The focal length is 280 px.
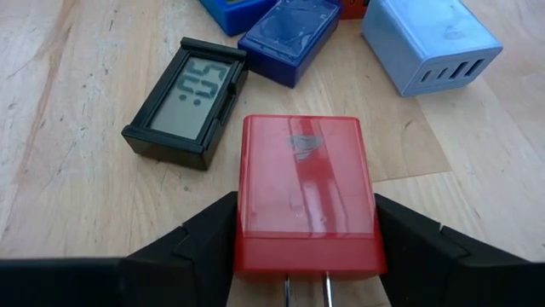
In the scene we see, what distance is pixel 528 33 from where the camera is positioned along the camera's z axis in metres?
0.183

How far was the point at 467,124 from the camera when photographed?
0.477 feet

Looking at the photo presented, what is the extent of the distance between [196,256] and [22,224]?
10.1 centimetres

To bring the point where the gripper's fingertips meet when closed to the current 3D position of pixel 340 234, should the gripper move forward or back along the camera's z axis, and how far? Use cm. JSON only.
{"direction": "back", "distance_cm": 2.4}

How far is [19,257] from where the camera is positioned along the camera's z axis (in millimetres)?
107

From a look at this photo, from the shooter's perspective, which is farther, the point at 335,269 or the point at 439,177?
the point at 439,177

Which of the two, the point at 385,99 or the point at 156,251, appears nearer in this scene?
the point at 156,251

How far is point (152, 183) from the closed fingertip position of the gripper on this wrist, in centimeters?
6.7

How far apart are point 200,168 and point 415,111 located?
11.6 centimetres

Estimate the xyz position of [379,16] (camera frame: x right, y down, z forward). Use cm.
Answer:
(5.7, -7.5, 14.7)

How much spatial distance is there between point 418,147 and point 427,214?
1.36 inches

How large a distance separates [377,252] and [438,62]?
9.9 cm

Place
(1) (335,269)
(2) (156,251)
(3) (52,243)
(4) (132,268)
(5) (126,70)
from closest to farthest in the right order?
(4) (132,268) → (2) (156,251) → (1) (335,269) → (3) (52,243) → (5) (126,70)

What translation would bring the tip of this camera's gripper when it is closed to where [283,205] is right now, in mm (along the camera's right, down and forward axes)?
(-8, -3, -20)

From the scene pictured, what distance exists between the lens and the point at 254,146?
0.325 ft

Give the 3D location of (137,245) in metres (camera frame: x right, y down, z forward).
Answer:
(-0.055, 0.036, 0.111)

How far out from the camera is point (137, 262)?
1.60 inches

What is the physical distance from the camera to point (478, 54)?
131mm

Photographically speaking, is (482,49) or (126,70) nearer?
(482,49)

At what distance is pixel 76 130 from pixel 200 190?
0.071 meters

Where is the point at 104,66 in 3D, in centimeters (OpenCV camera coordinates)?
(-9.5, -4.9, 15.3)

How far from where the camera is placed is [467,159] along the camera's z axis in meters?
0.136

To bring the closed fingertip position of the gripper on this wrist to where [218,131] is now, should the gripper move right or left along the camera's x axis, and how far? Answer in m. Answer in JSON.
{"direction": "left", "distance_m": 0.035}

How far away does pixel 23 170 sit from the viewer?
4.84 inches

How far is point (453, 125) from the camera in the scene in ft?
0.475

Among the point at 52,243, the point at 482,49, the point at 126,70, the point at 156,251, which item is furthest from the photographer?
the point at 126,70

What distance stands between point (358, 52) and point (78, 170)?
162 mm
